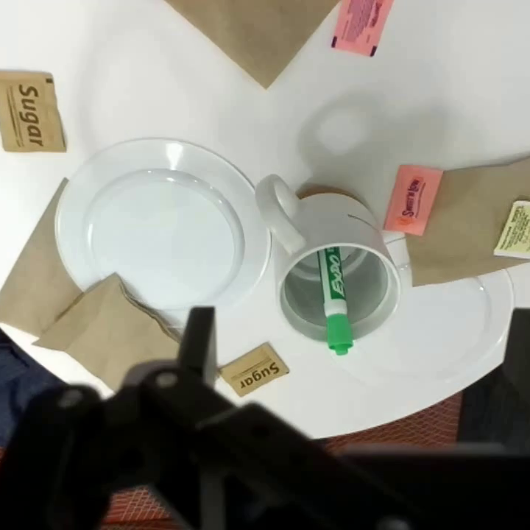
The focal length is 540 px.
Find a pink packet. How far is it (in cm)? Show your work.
Pixel: (419, 179)
Edge pixels: (404, 231), (421, 167)
Size in the image = sqrt((421 - 404)**2 + (231 - 167)**2) = 66 px
True size ~ 5.9 cm
Distance = focal length * true size / size in the image = 540 * 5.9 / 66 = 48.3 cm
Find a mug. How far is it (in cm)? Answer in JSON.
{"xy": [321, 221], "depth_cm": 38.6}
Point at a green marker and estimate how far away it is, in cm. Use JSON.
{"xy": [330, 262], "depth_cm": 41.4}
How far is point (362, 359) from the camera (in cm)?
55.3
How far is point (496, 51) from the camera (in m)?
0.406
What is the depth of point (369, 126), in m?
0.431
